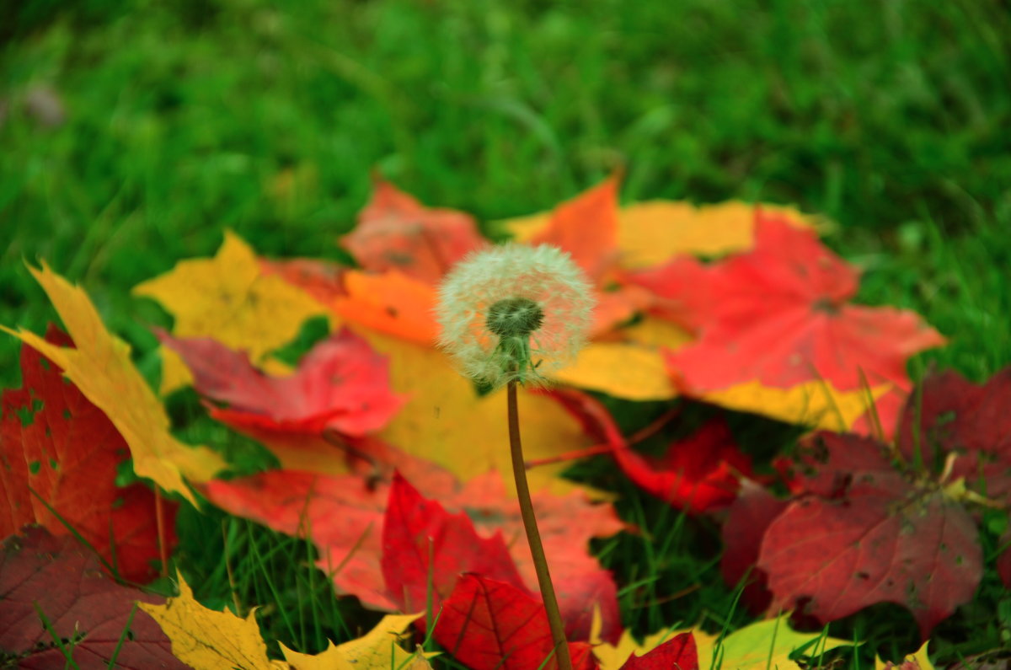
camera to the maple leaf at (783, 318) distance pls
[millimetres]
447 millimetres.
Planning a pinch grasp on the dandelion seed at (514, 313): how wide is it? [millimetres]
35 millimetres.
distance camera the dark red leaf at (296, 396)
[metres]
0.409 metres.
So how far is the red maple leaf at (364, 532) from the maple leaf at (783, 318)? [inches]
6.3 inches.
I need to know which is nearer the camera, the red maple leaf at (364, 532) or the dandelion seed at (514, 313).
The dandelion seed.
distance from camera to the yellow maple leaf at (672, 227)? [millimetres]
517 millimetres.
